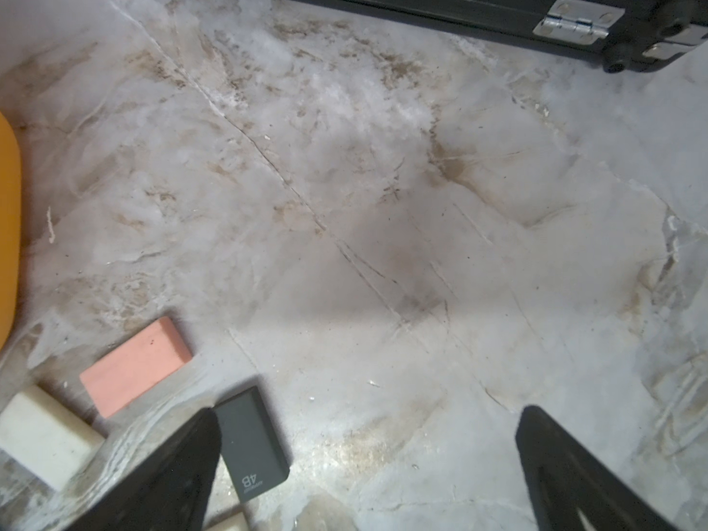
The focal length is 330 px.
To wedge a folded napkin into the gap between the white eraser at pixel (47,439) and the dark eraser at pixel (250,447), which side of the dark eraser at pixel (250,447) should it go against, from the camera's view: right or left? left
Which of the white eraser at pixel (47,439) or the dark eraser at pixel (250,447) could be slid right, as the camera sees it, without getting any closer to the other? the dark eraser
